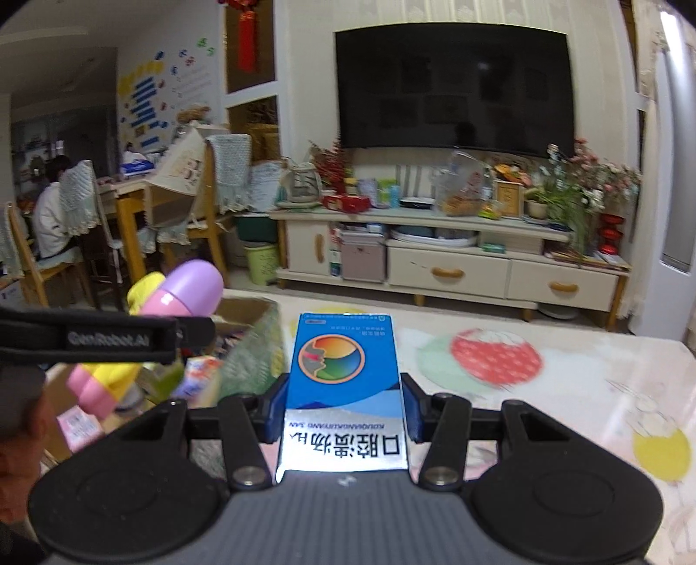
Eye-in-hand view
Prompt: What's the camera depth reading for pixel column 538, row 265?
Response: Around 117.6 centimetres

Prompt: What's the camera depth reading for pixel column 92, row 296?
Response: Around 155.3 centimetres

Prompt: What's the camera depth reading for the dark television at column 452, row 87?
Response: Around 121.4 centimetres

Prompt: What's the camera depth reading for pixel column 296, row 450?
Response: Around 9.5 centimetres

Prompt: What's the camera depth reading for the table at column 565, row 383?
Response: Around 34.1 centimetres

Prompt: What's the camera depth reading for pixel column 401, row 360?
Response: Around 42.3 centimetres

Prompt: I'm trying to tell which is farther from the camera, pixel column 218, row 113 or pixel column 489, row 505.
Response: Pixel column 218, row 113

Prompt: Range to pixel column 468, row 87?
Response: Around 118.5 centimetres

